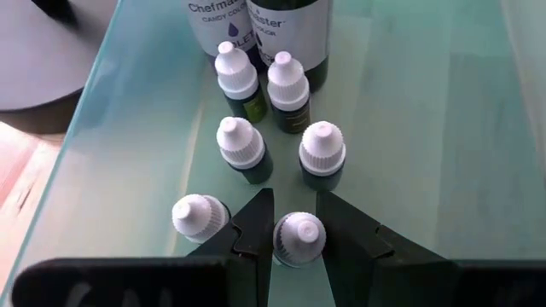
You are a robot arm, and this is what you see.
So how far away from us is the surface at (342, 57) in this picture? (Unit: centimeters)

Approximately 16.0 centimeters.

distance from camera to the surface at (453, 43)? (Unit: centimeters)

The depth is 15.3 centimeters.

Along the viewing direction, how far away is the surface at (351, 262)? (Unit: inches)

Roughly 2.9 inches from the viewpoint.

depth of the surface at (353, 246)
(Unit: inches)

The camera is 2.8 inches from the surface at (353, 246).

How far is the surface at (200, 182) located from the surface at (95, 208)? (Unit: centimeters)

Roughly 6.0 centimeters.

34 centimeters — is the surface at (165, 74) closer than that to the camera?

Yes.

